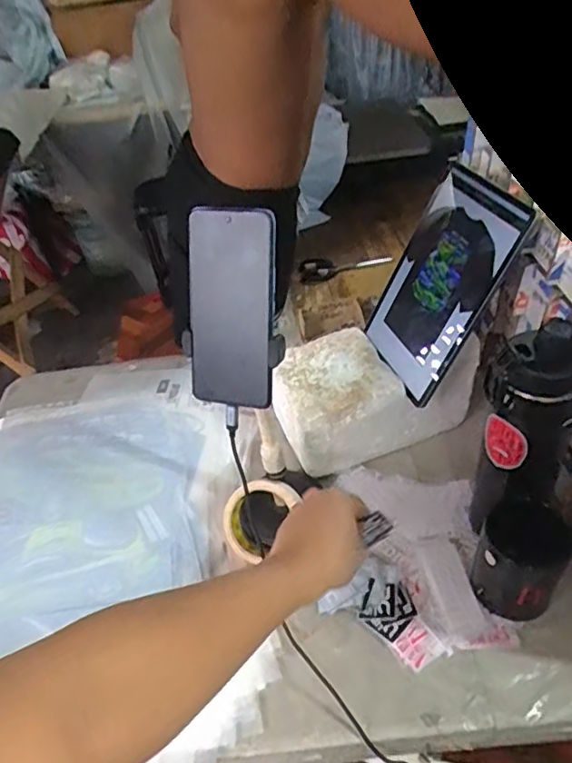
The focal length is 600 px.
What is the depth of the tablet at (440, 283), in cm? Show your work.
Opposite edges: (498, 187), (391, 370)
Real size across the view ≈ 24.5 cm
Size in pixels = √((498 − 391)² + (370 − 187)²) = 212 px
Depth = focal length × real size / size in pixels = 600 × 24.5 / 212 = 69.3 cm
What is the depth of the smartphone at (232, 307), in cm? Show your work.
Opposite edges: (233, 209), (231, 407)
Real size across the view ≈ 16.5 cm
Size in pixels = √((233 − 231)² + (407 − 209)²) = 198 px
Depth = focal length × real size / size in pixels = 600 × 16.5 / 198 = 50.0 cm
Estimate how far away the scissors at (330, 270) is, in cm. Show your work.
Opposite edges: (299, 265), (391, 262)
Real size across the view ≈ 17.8 cm
Size in pixels = √((391 − 299)² + (265 − 262)²) = 92 px
Depth = focal length × real size / size in pixels = 600 × 17.8 / 92 = 116.1 cm
